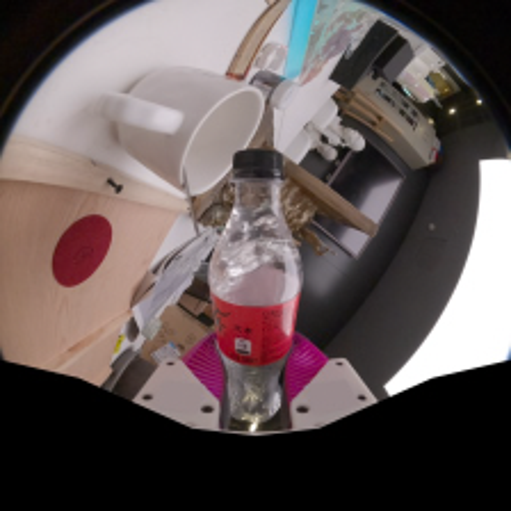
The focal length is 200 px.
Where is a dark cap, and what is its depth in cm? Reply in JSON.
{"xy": [249, 163], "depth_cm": 8.7}
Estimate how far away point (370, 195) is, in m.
2.198
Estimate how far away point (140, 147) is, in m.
0.097
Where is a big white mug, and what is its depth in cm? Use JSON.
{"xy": [174, 122], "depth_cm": 7.3}
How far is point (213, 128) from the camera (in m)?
0.149
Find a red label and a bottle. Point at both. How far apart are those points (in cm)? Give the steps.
Red label: pixel (249, 336), depth ≈ 9.6 cm
Bottle: pixel (256, 277), depth ≈ 8.8 cm
Difference across the image ≈ 3.2 cm
Depth difference = 9.6 - 8.8 = 0.8 cm
Straight-line distance = √(difference across the image² + depth difference²) = √(3.2² + 0.8²) = 3.3 cm
